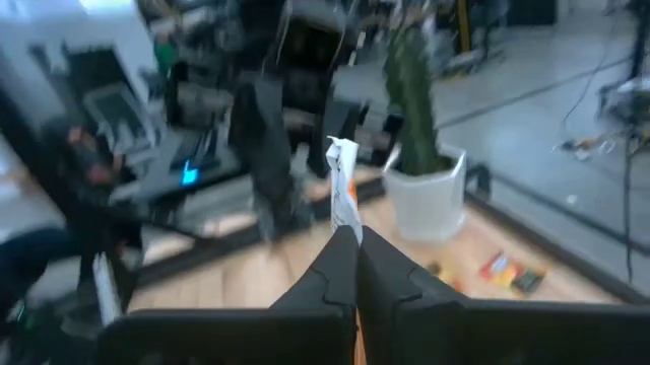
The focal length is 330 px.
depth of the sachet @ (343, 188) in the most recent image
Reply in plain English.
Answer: The depth is 0.11 meters.
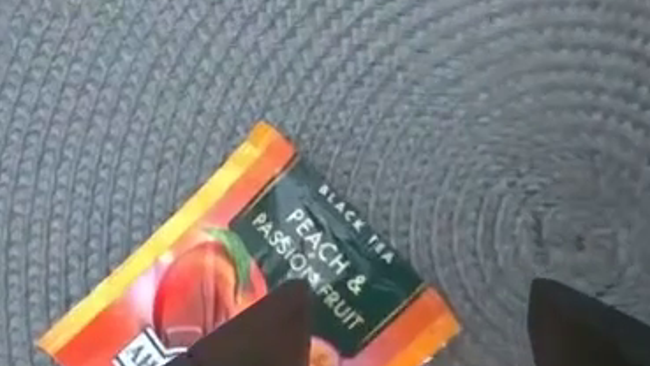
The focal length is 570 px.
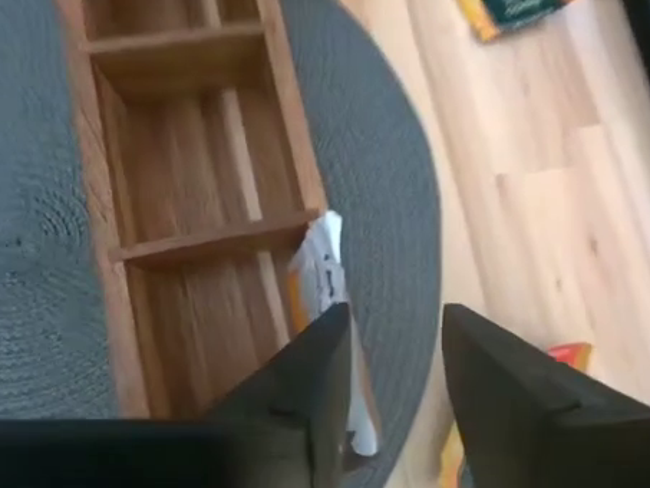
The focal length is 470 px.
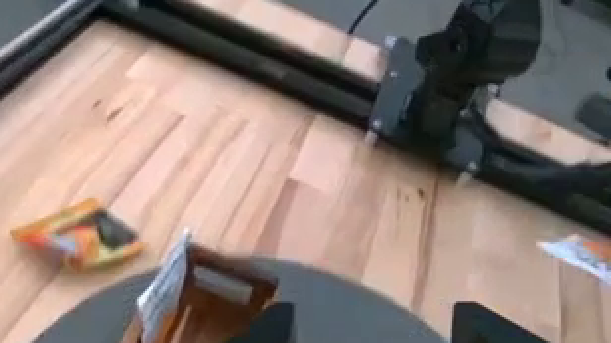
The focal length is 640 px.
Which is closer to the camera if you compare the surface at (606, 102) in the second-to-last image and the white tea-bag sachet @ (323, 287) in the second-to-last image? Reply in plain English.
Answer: The white tea-bag sachet @ (323, 287) in the second-to-last image is closer.
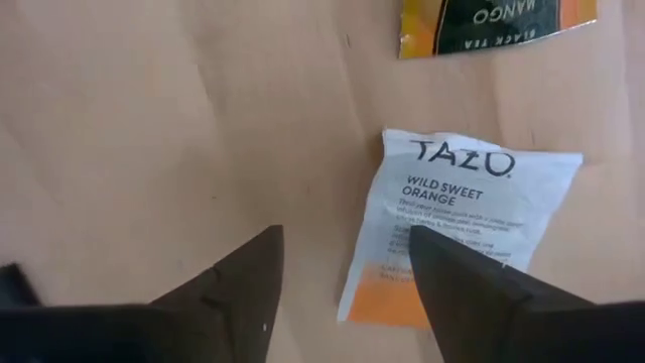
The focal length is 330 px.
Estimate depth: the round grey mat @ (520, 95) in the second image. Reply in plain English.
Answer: Roughly 0.13 meters from the viewpoint.
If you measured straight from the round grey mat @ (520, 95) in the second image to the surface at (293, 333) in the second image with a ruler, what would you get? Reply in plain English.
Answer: Somewhere around 0.08 meters.
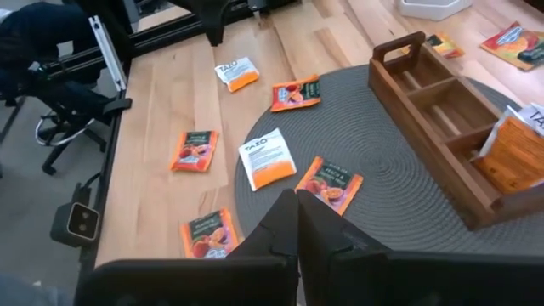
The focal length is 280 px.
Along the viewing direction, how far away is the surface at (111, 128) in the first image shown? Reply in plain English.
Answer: The surface at (111, 128) in the first image shown sits about 3.50 meters away.
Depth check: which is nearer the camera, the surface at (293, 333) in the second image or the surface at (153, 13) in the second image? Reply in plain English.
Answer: The surface at (293, 333) in the second image is closest.
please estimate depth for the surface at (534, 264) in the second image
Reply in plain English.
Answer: Its depth is about 0.13 meters.
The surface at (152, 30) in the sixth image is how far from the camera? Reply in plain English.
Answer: It's roughly 0.65 meters from the lens.
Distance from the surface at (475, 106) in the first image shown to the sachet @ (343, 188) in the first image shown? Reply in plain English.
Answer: Around 3.70 meters.
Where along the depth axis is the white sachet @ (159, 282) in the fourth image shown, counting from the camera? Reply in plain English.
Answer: 0.37 meters from the camera.
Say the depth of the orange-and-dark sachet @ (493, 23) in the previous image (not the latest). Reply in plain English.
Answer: Close to 0.10 meters.
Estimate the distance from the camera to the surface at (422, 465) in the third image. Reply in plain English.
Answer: Roughly 0.20 meters from the viewpoint.
